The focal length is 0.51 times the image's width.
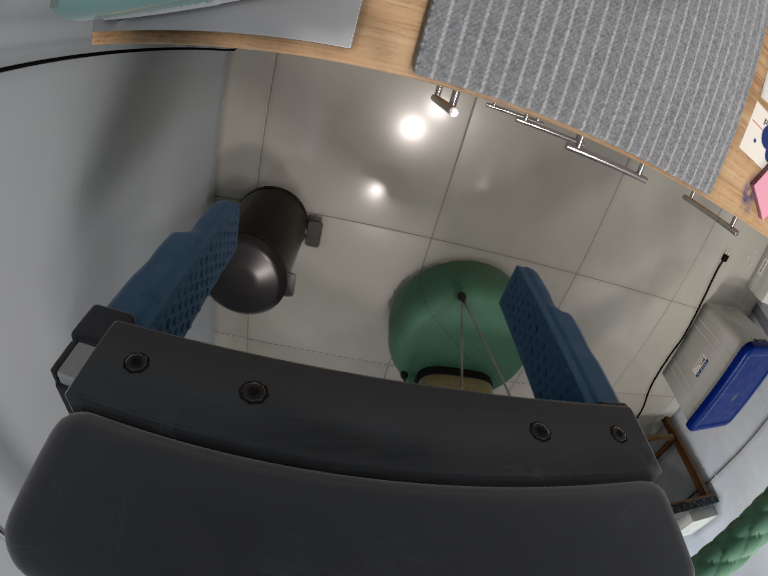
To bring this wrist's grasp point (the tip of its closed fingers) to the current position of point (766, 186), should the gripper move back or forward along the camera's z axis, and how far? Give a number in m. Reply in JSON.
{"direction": "forward", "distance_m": 0.217}

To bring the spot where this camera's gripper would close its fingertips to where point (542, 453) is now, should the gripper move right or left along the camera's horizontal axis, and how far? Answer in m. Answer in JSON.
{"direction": "right", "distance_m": 0.030}

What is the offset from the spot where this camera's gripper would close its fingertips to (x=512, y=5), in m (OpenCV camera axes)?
(0.120, -0.246, 0.130)

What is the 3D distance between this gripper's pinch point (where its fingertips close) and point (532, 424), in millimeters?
99

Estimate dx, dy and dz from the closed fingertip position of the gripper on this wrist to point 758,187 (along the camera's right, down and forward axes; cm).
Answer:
(54.4, -13.3, 21.9)

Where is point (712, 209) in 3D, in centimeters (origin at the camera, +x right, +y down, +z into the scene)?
(138.7, -33.1, 123.2)

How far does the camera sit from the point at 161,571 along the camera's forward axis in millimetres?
31

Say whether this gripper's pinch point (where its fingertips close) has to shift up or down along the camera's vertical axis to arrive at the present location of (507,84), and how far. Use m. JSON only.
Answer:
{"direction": "up", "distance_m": 0.180}

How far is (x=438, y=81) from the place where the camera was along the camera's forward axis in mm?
342

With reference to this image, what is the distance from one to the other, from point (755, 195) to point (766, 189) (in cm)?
2.6

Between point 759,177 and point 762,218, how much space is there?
73 mm

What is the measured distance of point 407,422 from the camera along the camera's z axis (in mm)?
61

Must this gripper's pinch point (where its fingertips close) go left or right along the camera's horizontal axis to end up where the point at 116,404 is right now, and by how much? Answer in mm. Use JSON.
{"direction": "left", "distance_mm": 38}

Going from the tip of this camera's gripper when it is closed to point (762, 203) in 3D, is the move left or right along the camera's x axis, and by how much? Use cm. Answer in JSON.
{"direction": "right", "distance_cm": 56.9}

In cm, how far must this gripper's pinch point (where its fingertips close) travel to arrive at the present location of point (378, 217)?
114.5

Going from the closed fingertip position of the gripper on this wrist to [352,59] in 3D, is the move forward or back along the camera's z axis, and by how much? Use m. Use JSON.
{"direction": "forward", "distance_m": 0.177}

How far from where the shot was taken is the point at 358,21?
30.8 cm

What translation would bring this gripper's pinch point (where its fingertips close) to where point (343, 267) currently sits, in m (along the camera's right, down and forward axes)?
(-0.140, -0.059, 1.225)

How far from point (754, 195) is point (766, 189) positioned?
0.084ft

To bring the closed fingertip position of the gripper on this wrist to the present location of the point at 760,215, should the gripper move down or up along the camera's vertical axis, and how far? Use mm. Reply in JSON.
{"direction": "up", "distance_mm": 98}
